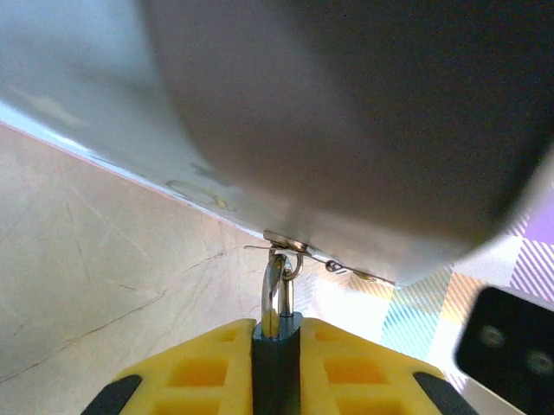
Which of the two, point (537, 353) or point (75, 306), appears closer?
point (75, 306)

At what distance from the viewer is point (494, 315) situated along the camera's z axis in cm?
14.5

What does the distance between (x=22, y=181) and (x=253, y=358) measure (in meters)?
0.06

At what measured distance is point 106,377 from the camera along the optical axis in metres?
0.10

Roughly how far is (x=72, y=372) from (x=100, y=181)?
5.2 cm

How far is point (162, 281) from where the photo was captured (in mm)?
114

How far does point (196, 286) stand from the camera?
136 millimetres

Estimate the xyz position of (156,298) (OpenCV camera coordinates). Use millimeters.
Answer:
(-39, 30, 113)

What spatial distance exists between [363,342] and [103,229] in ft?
0.23

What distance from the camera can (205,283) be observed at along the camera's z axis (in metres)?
0.14

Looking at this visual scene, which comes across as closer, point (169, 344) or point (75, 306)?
point (75, 306)

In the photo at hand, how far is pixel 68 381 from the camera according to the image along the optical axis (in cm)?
8.9

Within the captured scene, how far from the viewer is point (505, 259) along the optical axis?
581 millimetres

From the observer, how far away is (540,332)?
0.438 ft

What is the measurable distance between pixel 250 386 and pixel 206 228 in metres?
0.08

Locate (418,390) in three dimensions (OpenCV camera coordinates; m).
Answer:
(0.025, 0.031, 0.057)

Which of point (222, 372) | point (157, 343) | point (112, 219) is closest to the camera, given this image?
point (222, 372)
